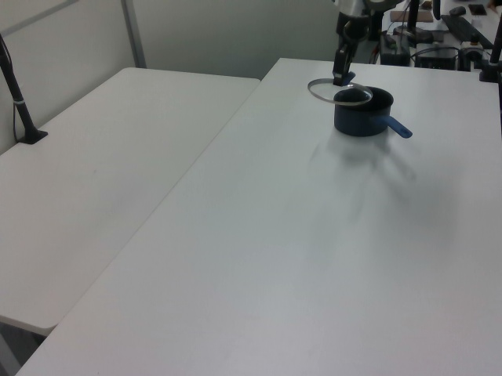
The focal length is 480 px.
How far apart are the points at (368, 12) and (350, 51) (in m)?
0.108
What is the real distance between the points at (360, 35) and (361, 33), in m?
0.006
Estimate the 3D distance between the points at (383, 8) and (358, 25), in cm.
14.5
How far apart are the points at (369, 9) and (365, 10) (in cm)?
0.8
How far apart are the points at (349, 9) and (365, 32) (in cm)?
7.5
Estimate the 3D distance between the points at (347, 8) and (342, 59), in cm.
11.7
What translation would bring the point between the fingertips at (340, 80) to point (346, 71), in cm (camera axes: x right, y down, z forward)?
1.8, -2.5, 0.9
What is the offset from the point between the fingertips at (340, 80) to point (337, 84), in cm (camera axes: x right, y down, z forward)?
-1.1, 1.8, -2.6
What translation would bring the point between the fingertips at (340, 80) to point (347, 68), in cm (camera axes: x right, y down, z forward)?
2.1, -3.1, 0.3
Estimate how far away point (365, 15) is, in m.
1.100
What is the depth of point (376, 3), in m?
0.970
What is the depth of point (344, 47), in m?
1.153
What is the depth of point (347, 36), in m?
1.140
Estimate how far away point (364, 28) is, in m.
1.131
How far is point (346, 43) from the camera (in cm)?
115.0
